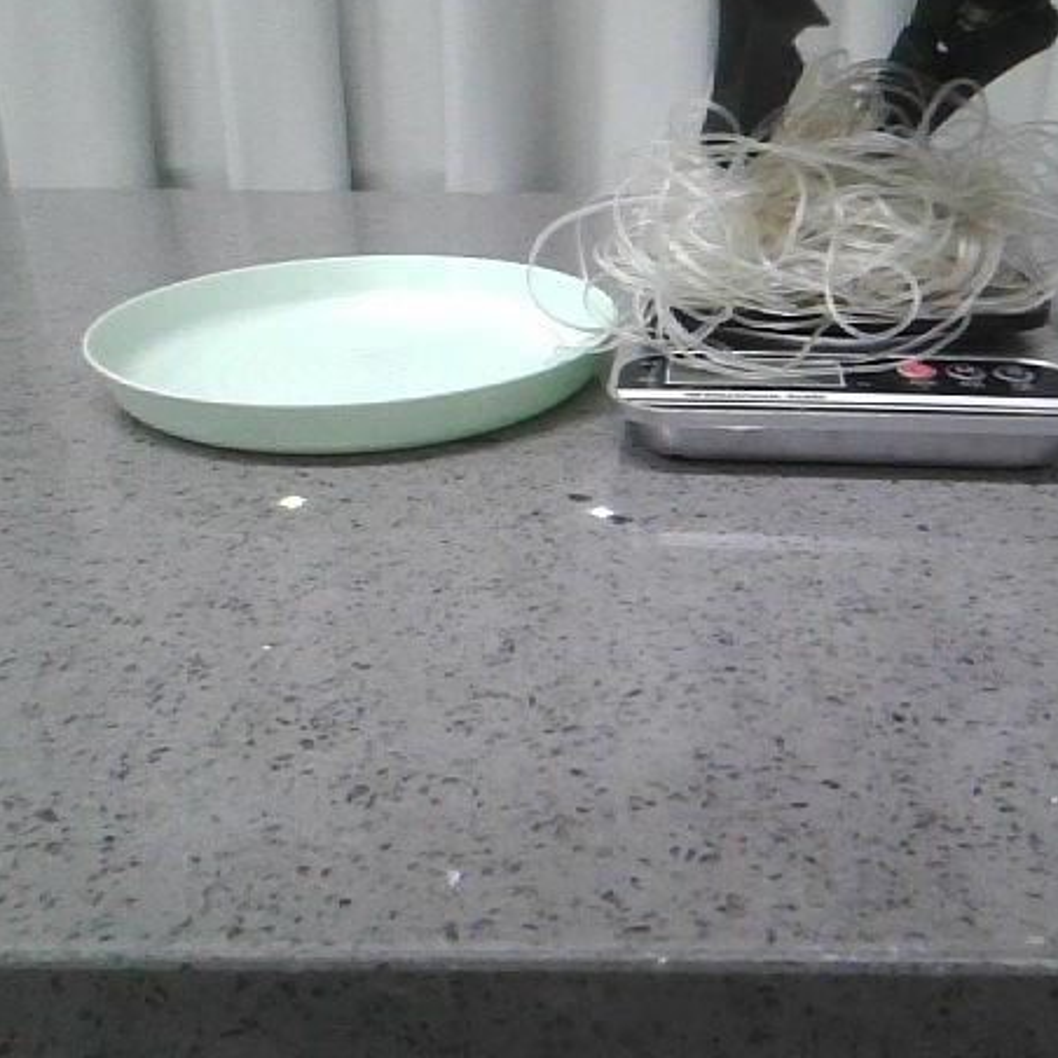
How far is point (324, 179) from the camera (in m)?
0.765
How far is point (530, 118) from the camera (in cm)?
78.1
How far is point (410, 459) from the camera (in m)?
0.348
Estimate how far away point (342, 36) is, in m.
0.780
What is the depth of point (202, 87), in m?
0.799
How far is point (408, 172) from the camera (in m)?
0.804
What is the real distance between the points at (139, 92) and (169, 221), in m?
0.091
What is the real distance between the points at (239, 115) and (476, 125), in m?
0.154
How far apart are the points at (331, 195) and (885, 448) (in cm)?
54.8
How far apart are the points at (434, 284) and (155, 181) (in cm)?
40.5
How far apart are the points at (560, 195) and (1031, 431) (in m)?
0.573
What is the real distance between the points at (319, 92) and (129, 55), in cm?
12.8
